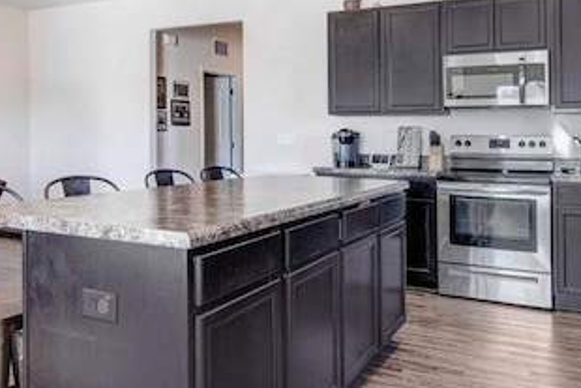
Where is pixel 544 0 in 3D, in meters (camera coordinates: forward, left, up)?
(4.33, -1.85, 1.43)

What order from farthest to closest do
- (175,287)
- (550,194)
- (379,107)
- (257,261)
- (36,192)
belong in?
(36,192), (379,107), (550,194), (257,261), (175,287)

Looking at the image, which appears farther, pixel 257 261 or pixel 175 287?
pixel 257 261

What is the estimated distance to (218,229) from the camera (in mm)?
1607

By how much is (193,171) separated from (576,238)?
4.65 meters

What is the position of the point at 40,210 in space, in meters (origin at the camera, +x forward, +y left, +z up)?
(1.82, 0.80, -0.05)

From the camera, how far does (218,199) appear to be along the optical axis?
2.33 m

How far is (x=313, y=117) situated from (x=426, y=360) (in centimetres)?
288

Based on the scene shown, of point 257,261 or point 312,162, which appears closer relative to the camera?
point 257,261

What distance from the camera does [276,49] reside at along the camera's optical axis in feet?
18.7

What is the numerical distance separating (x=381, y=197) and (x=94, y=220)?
5.62ft

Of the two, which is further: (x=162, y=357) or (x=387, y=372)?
(x=387, y=372)

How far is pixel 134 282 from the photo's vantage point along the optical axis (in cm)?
162

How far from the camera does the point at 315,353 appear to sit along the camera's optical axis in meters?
2.34

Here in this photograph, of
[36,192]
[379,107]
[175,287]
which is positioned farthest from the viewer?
[36,192]

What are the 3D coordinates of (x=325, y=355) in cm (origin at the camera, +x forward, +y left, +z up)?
(243, -13, -64)

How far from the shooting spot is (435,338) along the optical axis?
3.64m

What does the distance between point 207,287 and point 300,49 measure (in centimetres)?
433

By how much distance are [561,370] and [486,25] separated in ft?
8.35

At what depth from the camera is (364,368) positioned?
2.99 meters

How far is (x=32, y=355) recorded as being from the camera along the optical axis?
5.92 feet

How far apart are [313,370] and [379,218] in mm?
943

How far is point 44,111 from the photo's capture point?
280 inches
